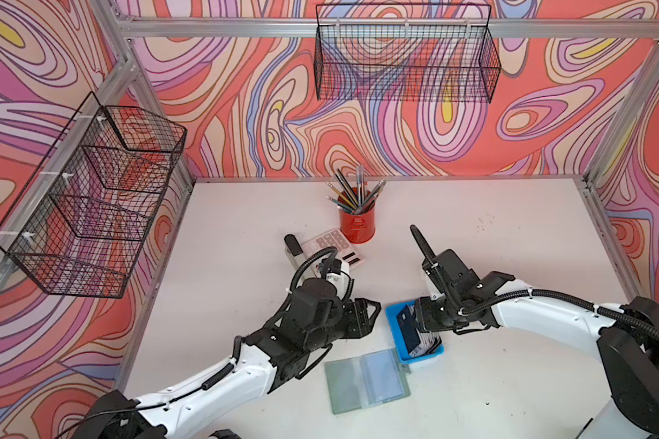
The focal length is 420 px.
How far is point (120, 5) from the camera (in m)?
0.895
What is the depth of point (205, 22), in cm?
92.7
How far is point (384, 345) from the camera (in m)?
0.909
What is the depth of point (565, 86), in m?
1.066
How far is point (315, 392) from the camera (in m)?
0.848
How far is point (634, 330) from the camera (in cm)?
51.8
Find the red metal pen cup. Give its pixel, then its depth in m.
(356, 229), 1.044 m
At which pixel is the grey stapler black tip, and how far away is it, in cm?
(289, 239), 103.7 cm
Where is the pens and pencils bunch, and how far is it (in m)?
(356, 200), 1.064 m
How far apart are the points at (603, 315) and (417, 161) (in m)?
0.804
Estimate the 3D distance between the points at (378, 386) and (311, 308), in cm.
31.5
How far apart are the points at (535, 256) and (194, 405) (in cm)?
85.5
